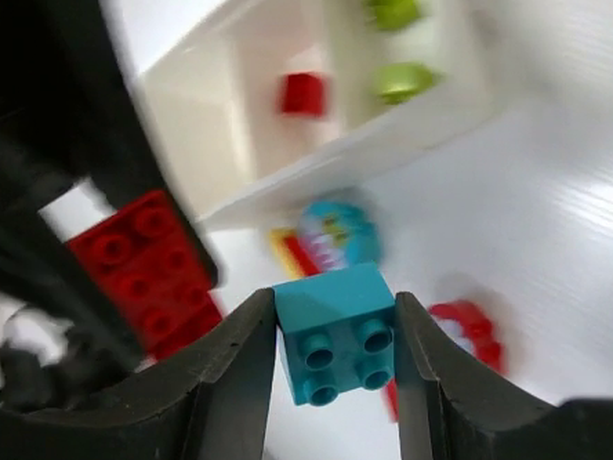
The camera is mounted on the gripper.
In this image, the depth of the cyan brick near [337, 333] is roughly 14.2 cm.
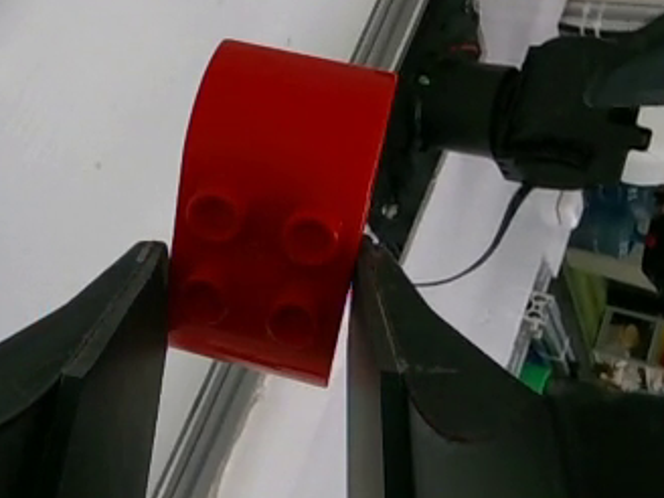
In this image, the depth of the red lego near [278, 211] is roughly 13.1 cm.
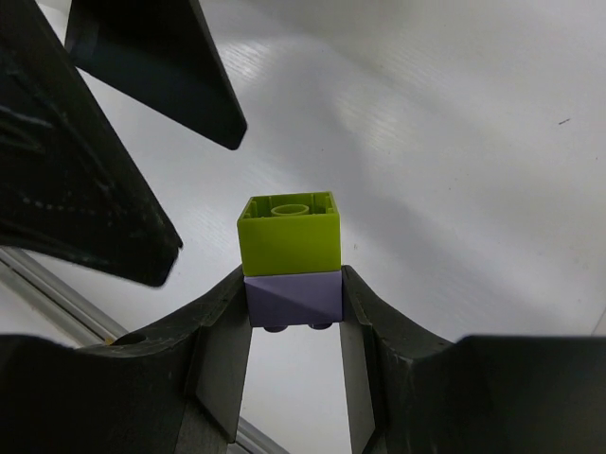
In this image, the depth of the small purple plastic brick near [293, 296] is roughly 12.2 cm.
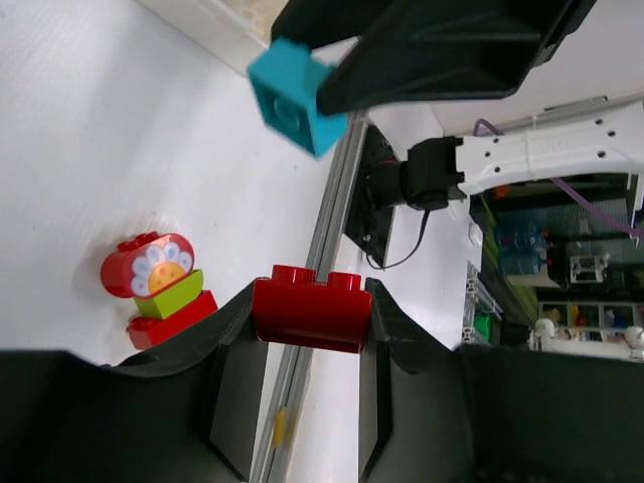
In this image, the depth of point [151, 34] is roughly 33.7 cm.
